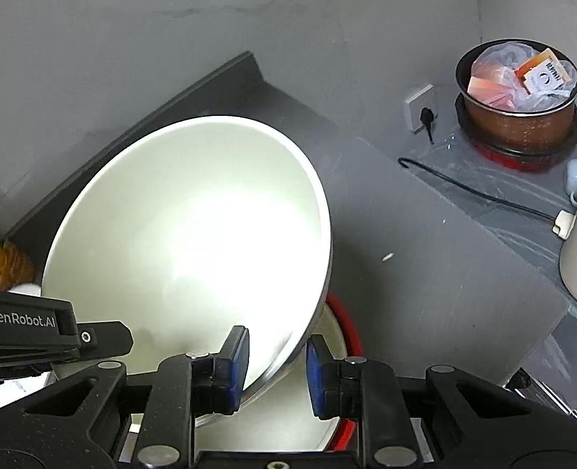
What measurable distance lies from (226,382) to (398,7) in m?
0.70

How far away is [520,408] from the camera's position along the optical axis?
2.62 inches

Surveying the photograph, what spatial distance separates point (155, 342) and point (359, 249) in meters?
0.19

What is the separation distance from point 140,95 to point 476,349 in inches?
19.19

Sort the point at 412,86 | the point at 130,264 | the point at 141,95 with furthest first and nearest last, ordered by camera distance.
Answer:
the point at 412,86, the point at 141,95, the point at 130,264

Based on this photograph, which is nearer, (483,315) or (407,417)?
(407,417)

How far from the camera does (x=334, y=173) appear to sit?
1.292 feet

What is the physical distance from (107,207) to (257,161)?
0.08m

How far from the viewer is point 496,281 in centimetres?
27.5

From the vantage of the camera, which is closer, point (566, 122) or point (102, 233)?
point (102, 233)

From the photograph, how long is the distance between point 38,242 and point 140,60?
29.7 cm

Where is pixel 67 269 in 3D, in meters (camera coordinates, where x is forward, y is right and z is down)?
(0.173, -0.107, 0.016)

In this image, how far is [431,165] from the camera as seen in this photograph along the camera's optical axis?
2.130 feet

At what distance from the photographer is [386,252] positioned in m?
0.32

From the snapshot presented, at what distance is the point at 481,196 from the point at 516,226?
0.248 feet

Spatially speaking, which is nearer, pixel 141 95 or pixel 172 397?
pixel 172 397

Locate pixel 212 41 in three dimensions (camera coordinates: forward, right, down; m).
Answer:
(0.499, -0.103, -0.264)

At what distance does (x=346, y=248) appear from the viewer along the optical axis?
33.7cm

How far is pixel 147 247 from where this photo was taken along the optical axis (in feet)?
0.66

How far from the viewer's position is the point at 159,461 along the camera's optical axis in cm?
5.3

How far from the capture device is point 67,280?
0.17m

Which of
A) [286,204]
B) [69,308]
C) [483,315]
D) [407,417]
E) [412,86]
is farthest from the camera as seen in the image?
[412,86]

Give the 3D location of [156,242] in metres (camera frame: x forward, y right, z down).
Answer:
(0.201, -0.068, 0.004)
